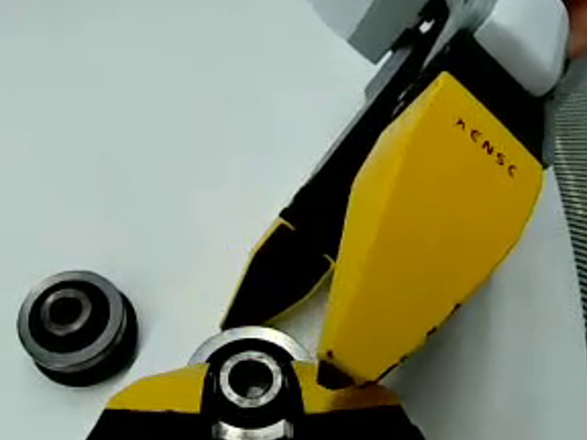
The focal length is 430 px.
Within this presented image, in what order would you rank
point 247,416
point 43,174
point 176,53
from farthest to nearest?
1. point 176,53
2. point 43,174
3. point 247,416

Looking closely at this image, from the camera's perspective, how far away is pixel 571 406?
13.6cm

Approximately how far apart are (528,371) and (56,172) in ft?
0.831

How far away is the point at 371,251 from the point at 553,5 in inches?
3.13

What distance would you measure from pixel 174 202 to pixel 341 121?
11.8 centimetres

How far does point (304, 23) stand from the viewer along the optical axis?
1.247 ft

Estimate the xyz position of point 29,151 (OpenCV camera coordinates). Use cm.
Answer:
(-16.1, -3.9, 22.7)

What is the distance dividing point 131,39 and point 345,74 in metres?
0.197

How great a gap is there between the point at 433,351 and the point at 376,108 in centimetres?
9.5

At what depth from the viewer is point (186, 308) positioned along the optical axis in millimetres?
165

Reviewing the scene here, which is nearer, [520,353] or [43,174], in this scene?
[520,353]

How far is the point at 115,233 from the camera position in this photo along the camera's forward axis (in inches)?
7.43

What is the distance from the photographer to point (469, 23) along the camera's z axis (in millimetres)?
81

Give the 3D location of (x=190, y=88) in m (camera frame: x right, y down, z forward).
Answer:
(-0.070, -0.091, 0.283)

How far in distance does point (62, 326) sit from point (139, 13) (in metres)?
0.378

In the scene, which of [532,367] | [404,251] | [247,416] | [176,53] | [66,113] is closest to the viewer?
[404,251]

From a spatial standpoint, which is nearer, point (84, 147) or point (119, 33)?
point (84, 147)

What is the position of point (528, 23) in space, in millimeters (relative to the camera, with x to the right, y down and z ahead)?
(53, -41, 78)

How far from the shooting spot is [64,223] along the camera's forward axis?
7.49 inches

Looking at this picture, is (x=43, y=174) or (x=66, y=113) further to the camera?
(x=66, y=113)

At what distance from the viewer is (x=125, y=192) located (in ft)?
0.683

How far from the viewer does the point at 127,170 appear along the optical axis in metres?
0.220

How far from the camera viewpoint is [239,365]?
130 millimetres
